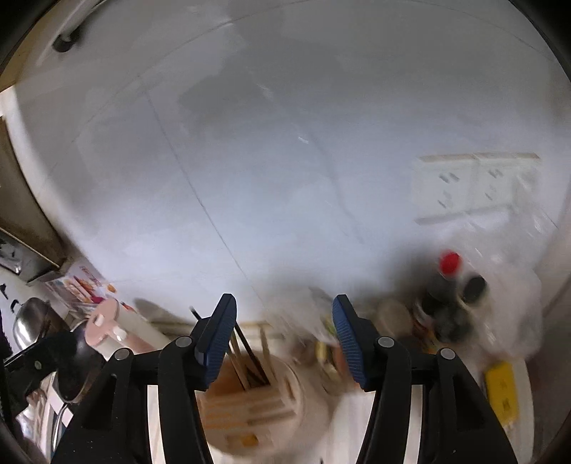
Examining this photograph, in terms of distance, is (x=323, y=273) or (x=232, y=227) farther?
(x=323, y=273)

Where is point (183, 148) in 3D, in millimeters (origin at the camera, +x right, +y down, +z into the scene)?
(-106, -96, 194)

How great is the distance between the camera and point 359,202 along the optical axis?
0.754 feet

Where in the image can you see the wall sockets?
(474, 185)

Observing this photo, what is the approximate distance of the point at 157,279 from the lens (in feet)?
1.129

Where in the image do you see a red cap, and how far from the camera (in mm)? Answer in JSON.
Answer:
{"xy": [449, 262], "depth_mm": 223}

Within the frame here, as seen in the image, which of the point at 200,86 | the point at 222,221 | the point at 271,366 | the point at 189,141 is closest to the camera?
the point at 200,86

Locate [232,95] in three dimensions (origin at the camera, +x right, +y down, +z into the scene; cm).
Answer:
(-4.9, -13.1, 16.1)

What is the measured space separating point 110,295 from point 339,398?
57.6cm

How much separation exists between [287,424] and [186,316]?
348 mm

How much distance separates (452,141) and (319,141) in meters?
0.149

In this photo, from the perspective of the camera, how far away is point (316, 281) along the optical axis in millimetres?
320

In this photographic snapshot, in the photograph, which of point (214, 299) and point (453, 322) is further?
point (214, 299)

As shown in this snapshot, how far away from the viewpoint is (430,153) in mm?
181

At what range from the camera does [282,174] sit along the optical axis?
214 millimetres

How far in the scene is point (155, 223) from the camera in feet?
0.855

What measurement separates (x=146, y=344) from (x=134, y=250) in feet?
0.656

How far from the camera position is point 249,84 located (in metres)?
0.154

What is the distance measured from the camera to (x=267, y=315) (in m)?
0.390
